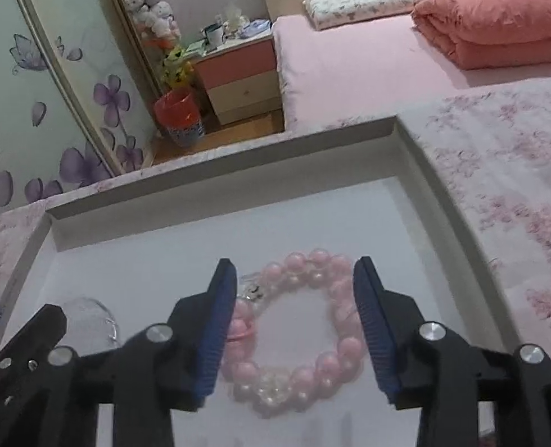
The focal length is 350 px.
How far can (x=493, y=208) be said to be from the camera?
186mm

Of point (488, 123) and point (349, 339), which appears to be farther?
point (488, 123)

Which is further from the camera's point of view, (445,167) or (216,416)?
(445,167)

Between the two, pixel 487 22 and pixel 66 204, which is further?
pixel 487 22

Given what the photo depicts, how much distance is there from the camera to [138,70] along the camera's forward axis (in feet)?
6.23

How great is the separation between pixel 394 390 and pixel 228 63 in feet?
6.23

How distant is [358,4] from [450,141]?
151.0cm

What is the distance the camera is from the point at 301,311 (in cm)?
18.2

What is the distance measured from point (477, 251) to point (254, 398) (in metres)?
0.12

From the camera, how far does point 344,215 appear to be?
0.22 m

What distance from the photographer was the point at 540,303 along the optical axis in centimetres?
13.6

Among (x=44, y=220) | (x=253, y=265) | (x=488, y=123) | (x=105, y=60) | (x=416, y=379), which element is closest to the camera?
(x=416, y=379)

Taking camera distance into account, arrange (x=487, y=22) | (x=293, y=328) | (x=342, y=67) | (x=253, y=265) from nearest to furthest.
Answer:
(x=293, y=328) → (x=253, y=265) → (x=487, y=22) → (x=342, y=67)

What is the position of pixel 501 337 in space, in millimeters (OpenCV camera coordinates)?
(93, 51, 117)

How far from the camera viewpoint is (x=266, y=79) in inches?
69.99

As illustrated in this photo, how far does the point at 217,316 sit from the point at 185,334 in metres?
0.01

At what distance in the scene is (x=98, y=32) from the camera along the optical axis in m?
1.49

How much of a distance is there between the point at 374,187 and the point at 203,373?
186 millimetres

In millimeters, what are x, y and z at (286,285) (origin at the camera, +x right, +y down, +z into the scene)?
(6, 35, 193)

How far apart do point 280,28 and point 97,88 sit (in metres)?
1.01

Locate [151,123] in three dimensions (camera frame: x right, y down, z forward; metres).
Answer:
(-0.794, -0.613, 2.028)

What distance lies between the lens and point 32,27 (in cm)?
101.1

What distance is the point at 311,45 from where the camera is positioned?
1335 mm
